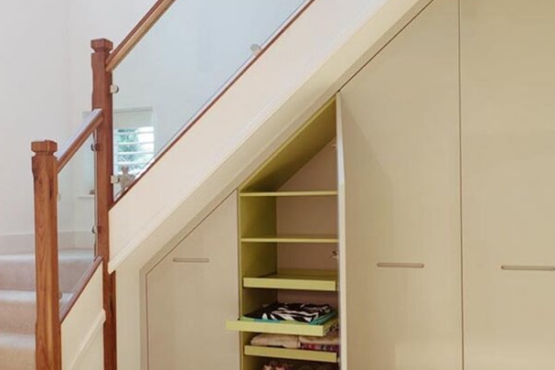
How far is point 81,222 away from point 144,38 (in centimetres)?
107

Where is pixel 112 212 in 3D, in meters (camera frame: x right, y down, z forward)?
(-0.93, 0.15, 3.24)

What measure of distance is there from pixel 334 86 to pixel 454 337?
1.43 m

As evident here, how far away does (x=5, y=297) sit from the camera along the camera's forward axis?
327 centimetres

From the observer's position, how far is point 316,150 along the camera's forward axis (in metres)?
3.59

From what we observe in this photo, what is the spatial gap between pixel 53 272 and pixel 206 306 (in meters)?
0.92

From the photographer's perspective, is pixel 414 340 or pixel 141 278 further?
pixel 141 278

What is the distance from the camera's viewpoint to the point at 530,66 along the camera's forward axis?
2.76 m

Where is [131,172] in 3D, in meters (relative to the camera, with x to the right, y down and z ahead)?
(-0.83, -0.07, 3.27)

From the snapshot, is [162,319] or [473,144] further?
[162,319]

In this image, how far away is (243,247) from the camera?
3322 mm

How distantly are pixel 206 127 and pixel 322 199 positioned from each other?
966mm

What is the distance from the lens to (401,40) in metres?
2.96

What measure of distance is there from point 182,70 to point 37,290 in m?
1.38

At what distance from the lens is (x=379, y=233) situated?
2.97m

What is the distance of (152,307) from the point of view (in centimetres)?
348

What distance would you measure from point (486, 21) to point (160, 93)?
1744 mm

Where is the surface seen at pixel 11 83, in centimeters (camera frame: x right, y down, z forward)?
(-190, -72, 418)

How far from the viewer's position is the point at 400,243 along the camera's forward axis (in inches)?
115

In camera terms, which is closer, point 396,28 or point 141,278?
point 396,28

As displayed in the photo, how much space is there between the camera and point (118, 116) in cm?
328
